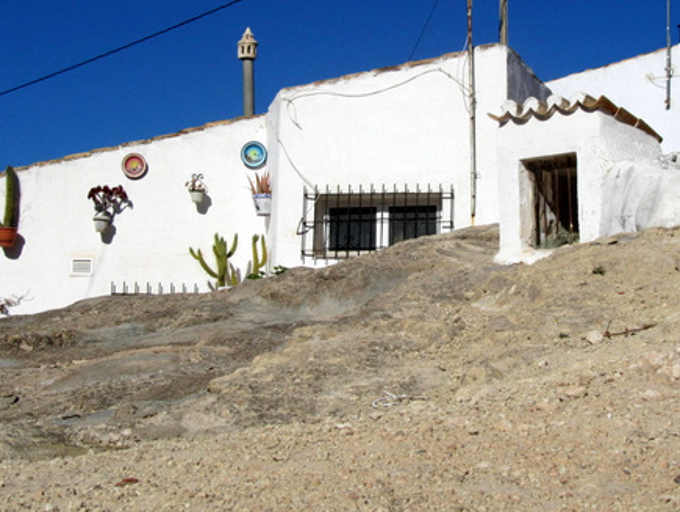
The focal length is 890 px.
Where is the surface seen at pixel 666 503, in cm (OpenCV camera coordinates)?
(133, 100, 361)

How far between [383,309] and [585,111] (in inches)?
108

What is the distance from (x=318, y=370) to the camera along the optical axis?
604 cm

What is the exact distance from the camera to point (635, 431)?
4328mm

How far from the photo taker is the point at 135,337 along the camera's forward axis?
825 centimetres

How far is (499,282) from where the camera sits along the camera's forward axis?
7.72 meters

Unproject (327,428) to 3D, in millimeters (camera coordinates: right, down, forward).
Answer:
(-66, 950, 5020)

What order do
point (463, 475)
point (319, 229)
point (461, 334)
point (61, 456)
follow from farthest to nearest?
1. point (319, 229)
2. point (461, 334)
3. point (61, 456)
4. point (463, 475)

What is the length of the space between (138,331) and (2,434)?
314 cm

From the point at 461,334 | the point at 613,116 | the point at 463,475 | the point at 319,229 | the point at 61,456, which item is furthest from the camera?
the point at 319,229

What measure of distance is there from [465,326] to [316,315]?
6.89 ft

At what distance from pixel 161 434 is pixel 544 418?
219 centimetres

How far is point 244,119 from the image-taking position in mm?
12925

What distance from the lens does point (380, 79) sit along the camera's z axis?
12.1 metres

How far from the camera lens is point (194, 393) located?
19.6ft

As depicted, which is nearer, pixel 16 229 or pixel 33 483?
pixel 33 483

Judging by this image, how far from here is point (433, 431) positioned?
4.70 m

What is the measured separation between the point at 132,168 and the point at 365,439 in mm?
9216

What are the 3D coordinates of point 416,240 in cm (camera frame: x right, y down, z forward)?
(88, -18, 1022)

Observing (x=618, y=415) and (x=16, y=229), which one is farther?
(x=16, y=229)

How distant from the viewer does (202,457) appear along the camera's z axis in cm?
462

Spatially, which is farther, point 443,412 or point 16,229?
point 16,229

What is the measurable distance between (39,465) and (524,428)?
2508mm
